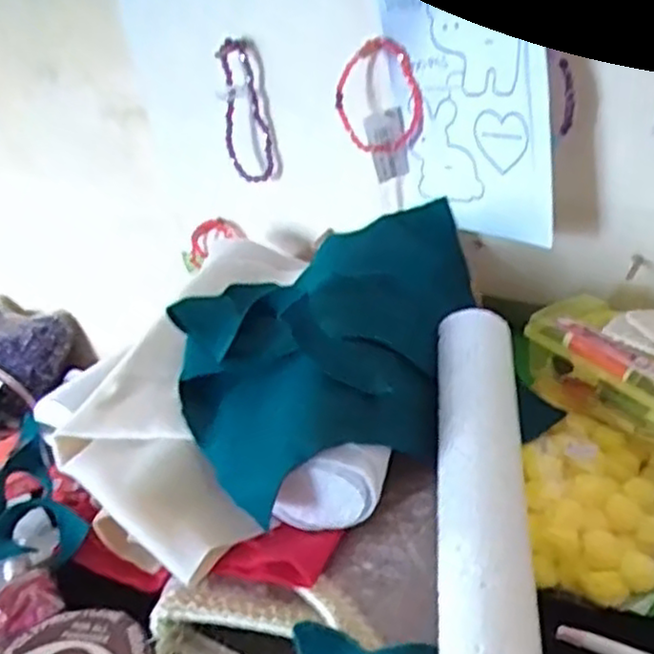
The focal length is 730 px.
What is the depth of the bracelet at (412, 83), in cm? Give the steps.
Edges: (379, 36), (379, 154)
Physical size: about 9.4 cm
Size in pixels = 154 - 36 = 118 px
Distance from the camera = focal length * physical size / size in pixels = 730 * 9.4 / 118 = 58.2 cm
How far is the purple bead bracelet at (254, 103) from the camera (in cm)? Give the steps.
Edges: (237, 38), (255, 182)
Physical size: about 13.1 cm
Size in pixels = sqrt((255 - 237)^2 + (182 - 38)^2) = 145 px
Distance from the camera = focal length * physical size / size in pixels = 730 * 13.1 / 145 = 66.0 cm
